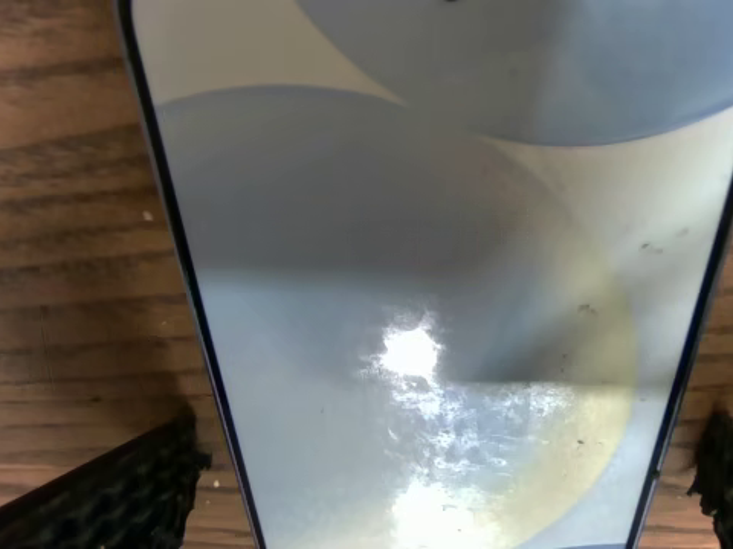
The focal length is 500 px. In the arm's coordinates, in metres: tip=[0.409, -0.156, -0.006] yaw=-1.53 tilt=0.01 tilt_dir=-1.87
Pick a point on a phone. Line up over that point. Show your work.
Phone: pixel (452, 166)
Going straight down, the gripper lands at: (426, 450)
Gap right in the picture ≈ 0.003 m
Gap up in the picture ≈ 0.056 m
Picture right, in the arm's axes = (cos(yaw), sin(yaw)) = (cos(-1.53), sin(-1.53)) = (0.041, -0.999)
Picture up, in the arm's axes = (-sin(yaw), cos(yaw)) = (0.999, 0.041)
Move = gap right × picture right + gap up × picture up = 0.003 × (0.041, -0.999) + 0.056 × (0.999, 0.041) = (0.056, -0.001) m
Target = tip + move = (0.409, -0.156) + (0.056, -0.001) = (0.465, -0.157) m
Distance to move = √(0.056² + (-0.001)²) = 0.056 m
Lined up already (within 0.02 m)? 0.056 ≥ 0.02, so no
